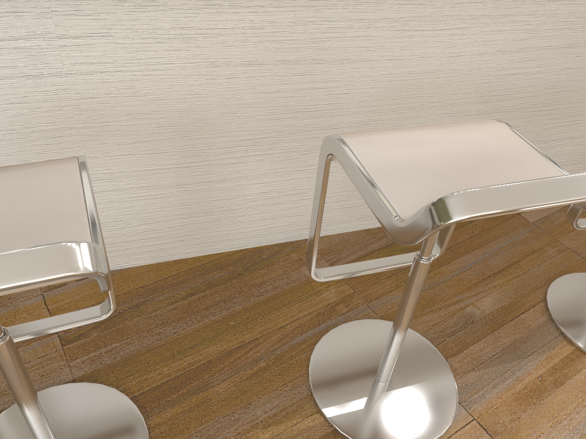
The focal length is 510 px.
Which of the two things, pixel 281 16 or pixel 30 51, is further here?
pixel 281 16

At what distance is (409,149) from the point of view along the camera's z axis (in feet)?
3.22

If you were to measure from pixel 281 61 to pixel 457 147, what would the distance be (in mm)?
602

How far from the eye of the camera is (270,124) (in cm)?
151

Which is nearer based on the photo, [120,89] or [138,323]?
[120,89]

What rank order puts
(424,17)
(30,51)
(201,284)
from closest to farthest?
(30,51), (424,17), (201,284)

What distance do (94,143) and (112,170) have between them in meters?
0.10

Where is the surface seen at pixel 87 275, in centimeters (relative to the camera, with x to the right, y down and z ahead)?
(-23, 6, 56)

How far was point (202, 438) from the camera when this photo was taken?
1.27 meters

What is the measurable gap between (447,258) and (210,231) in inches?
33.8

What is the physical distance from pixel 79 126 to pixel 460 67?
1.14m

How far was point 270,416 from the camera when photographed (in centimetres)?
132

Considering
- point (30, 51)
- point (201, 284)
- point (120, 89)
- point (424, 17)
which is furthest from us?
point (201, 284)

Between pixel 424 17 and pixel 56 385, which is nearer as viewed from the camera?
pixel 56 385

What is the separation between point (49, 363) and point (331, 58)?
1152mm

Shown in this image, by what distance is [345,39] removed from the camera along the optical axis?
141cm

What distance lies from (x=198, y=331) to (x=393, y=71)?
0.97 m

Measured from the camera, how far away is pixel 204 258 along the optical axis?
1751mm

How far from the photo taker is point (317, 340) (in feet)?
5.00

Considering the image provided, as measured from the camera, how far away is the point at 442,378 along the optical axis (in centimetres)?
144

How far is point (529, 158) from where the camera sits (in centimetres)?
99

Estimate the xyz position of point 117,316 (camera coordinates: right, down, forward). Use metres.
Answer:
(-0.53, 0.29, 1.53)

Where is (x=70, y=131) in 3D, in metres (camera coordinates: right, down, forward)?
(-0.58, -0.23, 1.33)
